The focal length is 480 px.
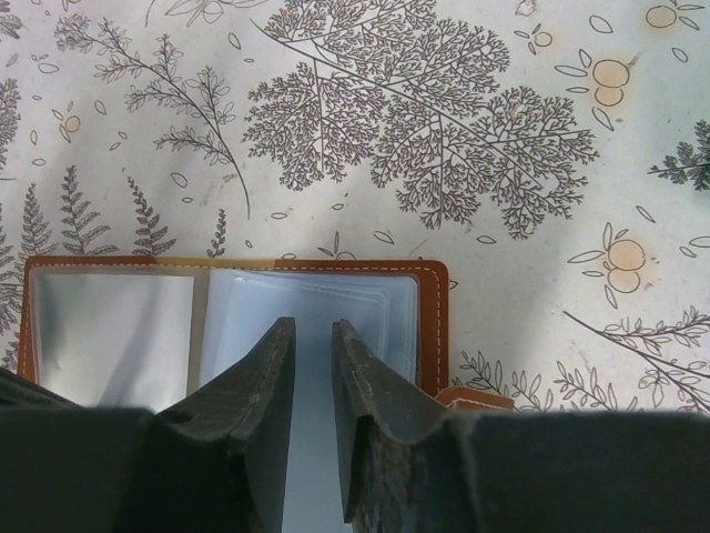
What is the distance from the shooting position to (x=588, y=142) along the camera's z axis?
0.524ft

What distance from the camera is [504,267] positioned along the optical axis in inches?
6.16

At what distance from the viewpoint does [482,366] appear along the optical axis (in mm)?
152

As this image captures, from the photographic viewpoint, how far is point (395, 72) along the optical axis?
6.83 inches

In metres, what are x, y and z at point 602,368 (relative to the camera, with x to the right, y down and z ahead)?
(0.073, 0.030, 0.147)

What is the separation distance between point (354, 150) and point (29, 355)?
14.7cm

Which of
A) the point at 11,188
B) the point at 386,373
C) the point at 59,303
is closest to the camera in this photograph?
the point at 386,373

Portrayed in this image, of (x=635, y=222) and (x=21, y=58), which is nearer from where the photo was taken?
(x=635, y=222)

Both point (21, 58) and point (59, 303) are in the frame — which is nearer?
point (59, 303)

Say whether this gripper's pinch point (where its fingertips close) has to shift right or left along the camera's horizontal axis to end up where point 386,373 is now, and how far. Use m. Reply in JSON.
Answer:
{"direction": "right", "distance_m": 0.020}

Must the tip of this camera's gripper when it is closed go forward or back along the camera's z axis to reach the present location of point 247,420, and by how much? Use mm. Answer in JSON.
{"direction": "back", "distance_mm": 76}

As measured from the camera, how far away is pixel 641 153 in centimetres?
15.7

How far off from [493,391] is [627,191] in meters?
0.075

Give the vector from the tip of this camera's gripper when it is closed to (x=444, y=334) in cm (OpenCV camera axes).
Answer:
(4.1, 0.2, 0.6)

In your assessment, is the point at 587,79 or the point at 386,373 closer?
the point at 386,373

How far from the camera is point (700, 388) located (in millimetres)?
143

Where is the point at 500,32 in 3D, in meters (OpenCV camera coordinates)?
(0.050, -0.081, 0.170)

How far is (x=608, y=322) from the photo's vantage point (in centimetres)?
14.9

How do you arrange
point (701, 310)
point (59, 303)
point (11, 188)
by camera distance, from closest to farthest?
point (701, 310) → point (59, 303) → point (11, 188)

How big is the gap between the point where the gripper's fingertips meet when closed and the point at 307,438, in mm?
36

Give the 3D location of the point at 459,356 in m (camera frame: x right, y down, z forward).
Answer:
(0.032, 0.028, 0.154)

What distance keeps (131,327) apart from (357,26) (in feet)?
0.454

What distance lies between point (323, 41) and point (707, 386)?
167mm

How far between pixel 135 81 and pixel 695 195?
0.203 meters

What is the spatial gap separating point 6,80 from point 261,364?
0.198 m

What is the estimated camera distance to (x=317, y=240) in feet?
0.548

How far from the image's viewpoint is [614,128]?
0.159 meters
